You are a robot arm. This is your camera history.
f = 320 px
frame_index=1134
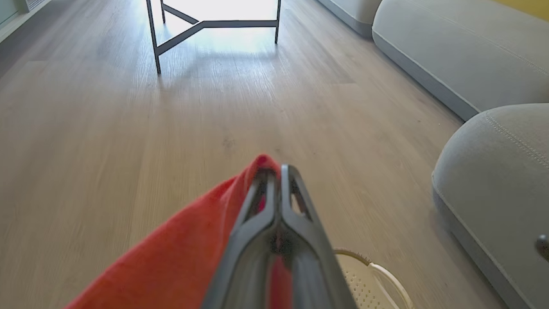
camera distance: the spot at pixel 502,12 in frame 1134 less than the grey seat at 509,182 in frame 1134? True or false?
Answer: False.
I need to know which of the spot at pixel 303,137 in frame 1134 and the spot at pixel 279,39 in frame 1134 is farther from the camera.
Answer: spot at pixel 279,39 in frame 1134
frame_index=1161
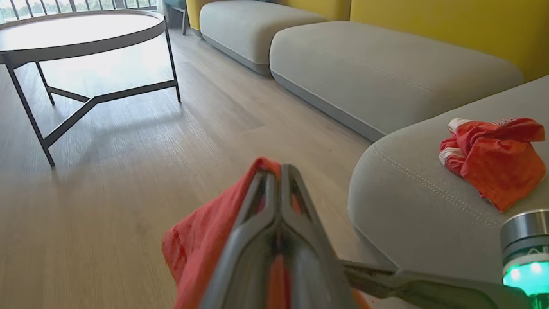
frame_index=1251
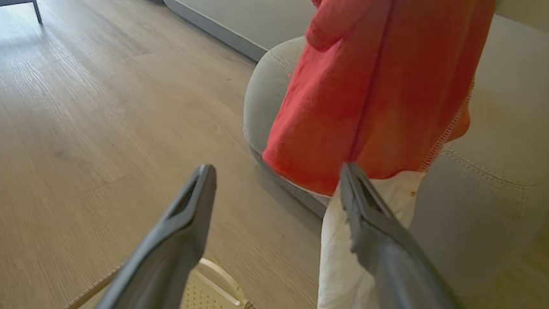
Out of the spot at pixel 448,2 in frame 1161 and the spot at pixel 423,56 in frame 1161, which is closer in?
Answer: spot at pixel 423,56 in frame 1161
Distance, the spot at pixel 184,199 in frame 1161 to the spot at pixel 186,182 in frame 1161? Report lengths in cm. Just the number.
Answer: 9.2
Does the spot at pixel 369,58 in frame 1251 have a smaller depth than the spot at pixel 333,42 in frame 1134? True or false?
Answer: True.
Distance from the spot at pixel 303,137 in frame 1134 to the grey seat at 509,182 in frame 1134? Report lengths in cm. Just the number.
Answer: 64.0
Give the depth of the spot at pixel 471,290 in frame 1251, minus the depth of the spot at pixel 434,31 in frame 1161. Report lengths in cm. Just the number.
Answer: -99.7
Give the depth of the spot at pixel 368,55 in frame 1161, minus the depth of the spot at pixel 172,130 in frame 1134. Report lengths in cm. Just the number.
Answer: 17.4
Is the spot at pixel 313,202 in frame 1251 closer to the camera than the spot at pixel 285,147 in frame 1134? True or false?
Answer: True.
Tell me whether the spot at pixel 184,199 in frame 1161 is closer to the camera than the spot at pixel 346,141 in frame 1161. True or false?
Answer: True.
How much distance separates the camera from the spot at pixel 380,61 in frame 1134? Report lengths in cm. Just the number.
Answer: 165.6
